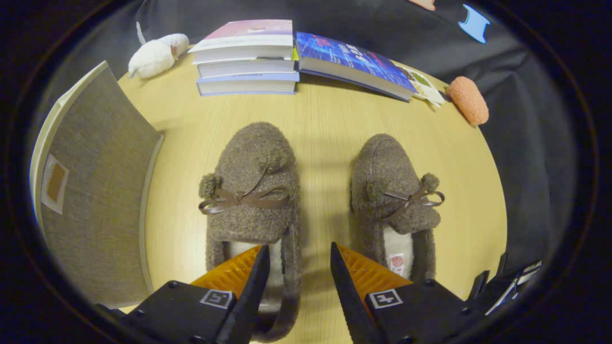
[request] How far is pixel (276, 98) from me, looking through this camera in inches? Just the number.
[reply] 10.5
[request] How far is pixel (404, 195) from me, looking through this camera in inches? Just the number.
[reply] 5.6
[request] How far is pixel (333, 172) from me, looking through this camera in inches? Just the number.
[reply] 9.0
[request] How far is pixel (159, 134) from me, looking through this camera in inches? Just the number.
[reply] 7.8
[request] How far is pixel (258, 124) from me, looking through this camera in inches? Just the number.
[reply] 6.9
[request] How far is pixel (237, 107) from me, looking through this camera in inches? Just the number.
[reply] 9.8
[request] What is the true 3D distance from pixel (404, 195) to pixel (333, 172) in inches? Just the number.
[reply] 4.0
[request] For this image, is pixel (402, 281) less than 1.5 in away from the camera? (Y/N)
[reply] N
